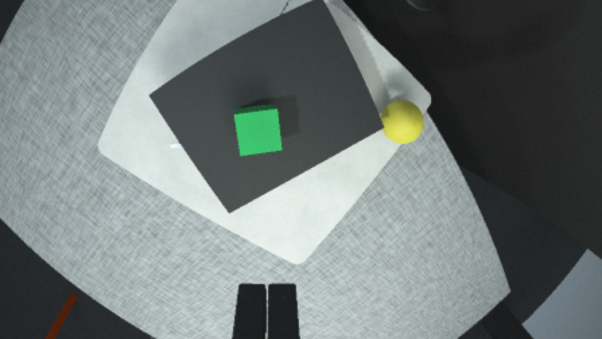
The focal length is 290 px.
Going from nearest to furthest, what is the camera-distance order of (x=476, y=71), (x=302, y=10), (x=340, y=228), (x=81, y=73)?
(x=302, y=10) < (x=81, y=73) < (x=340, y=228) < (x=476, y=71)

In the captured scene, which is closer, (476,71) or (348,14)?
(348,14)

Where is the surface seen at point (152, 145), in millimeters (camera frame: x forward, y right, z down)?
(413, -234, -39)

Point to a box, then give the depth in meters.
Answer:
(280, 76), 0.328 meters

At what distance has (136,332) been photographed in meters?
1.647

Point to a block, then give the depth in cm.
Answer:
(257, 129), 30.0 cm

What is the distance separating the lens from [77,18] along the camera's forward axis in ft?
1.034

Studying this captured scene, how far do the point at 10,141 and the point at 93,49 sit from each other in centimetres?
26.8

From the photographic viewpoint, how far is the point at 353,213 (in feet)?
1.709

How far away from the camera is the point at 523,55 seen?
1.599ft

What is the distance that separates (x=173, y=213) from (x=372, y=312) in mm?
519

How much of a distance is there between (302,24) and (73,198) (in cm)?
48.7

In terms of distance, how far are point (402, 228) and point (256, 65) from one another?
42.5cm

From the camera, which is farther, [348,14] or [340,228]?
[340,228]

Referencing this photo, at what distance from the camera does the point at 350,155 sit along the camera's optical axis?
48.0 cm

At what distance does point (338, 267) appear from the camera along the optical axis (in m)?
0.560

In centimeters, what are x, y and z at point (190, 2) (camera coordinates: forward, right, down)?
(35.2, -15.7, -24.9)

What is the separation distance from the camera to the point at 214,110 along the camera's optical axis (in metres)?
0.328

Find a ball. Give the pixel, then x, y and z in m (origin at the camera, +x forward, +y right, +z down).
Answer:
(402, 121), at (0.405, 0.150, -0.071)

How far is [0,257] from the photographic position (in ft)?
4.054
